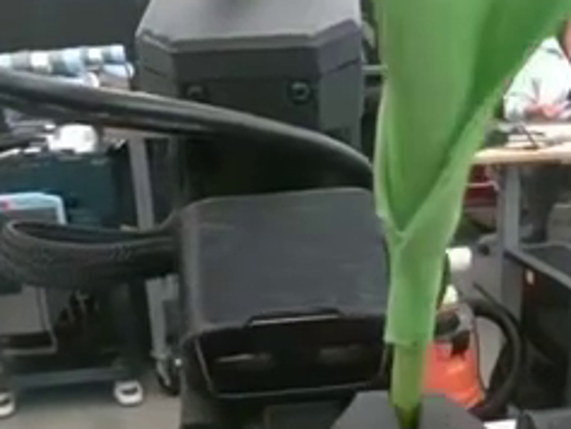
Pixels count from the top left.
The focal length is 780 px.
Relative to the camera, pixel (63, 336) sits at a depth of 111.6 inches.
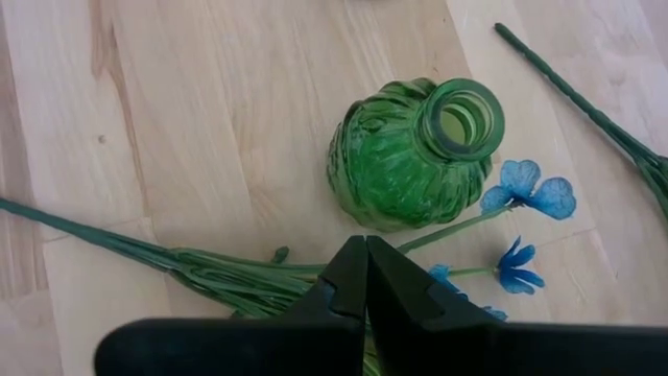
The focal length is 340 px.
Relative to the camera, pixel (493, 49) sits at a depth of 8.2 inches.
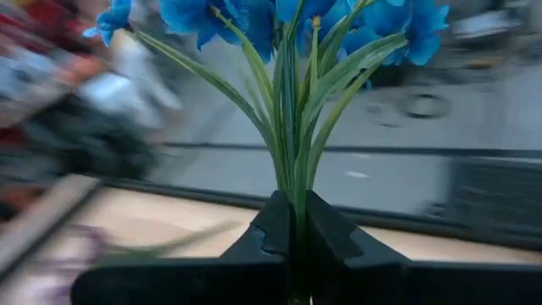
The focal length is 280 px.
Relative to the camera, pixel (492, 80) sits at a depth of 79.0 inches.
